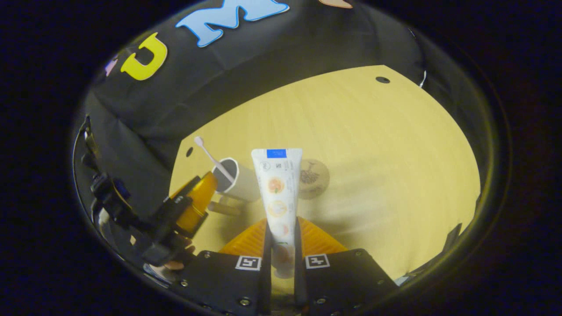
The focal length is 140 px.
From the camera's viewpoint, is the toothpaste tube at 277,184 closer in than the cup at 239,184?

yes

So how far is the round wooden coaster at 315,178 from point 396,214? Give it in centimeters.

18.2 cm

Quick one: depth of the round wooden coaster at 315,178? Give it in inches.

10.6 in

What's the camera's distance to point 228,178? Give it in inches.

9.8 in

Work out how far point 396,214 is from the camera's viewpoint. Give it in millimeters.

172 mm

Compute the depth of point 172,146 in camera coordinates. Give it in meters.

0.615 m

